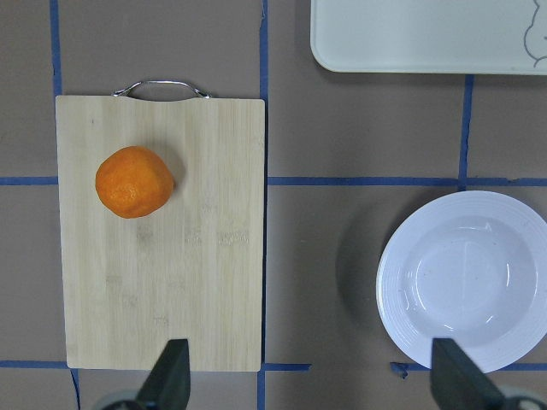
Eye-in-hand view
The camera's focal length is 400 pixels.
Prompt: Where along the depth axis is the spot at pixel (x=206, y=178), counting from the camera?
A) 11 inches
B) 18 inches
Response: B

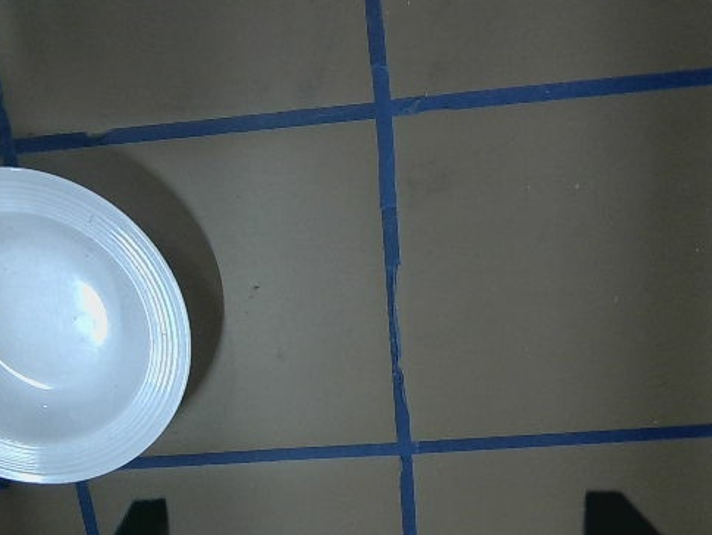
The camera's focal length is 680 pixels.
Prompt: Where along the depth axis is the spot at pixel (x=126, y=379), counting from the camera?
A) 31 inches
B) 18 inches
C) 11 inches
D) 6 inches
Response: B

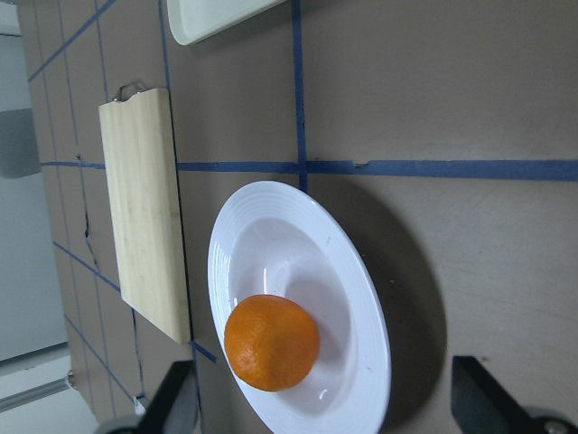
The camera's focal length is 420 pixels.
Prompt: Where along the depth axis is the spot at pixel (x=522, y=309), counting from the camera?
A) 9 inches
B) 17 inches
Response: A

